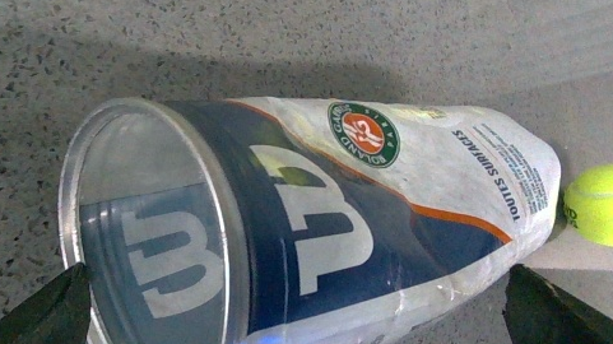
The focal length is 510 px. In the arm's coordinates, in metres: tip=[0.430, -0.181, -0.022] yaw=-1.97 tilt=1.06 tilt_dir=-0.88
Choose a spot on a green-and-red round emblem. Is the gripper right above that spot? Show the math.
Green-and-red round emblem: at (362, 134)
Going straight down, the gripper lands at: (287, 288)
Offset right in the picture ≈ 0.056 m
Offset up in the picture ≈ 0.060 m
Picture right, in the arm's axes = (cos(yaw), sin(yaw)) = (cos(-1.97), sin(-1.97)) = (-0.389, -0.921)
Picture up, in the arm's axes = (-sin(yaw), cos(yaw)) = (0.921, -0.389)
Move = offset right × picture right + offset up × picture up = 0.056 × (-0.389, -0.921) + 0.060 × (0.921, -0.389) = (0.033, -0.075) m
New position = tip + move = (0.430, -0.181) + (0.033, -0.075) = (0.463, -0.256) m
Distance to move = √(0.033² + (-0.075)²) = 0.082 m
Lined up (within 0.02 m)? 0.082 ≥ 0.02, so no
